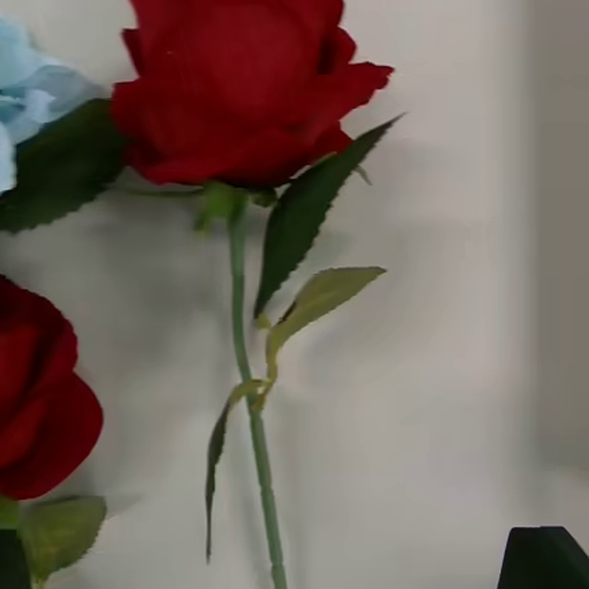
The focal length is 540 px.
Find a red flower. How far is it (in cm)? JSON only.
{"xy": [4, 392], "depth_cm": 17.6}
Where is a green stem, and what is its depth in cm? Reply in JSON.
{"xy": [259, 442], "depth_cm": 22.4}
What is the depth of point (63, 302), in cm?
22.4
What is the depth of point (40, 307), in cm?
20.0
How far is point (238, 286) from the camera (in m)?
0.22
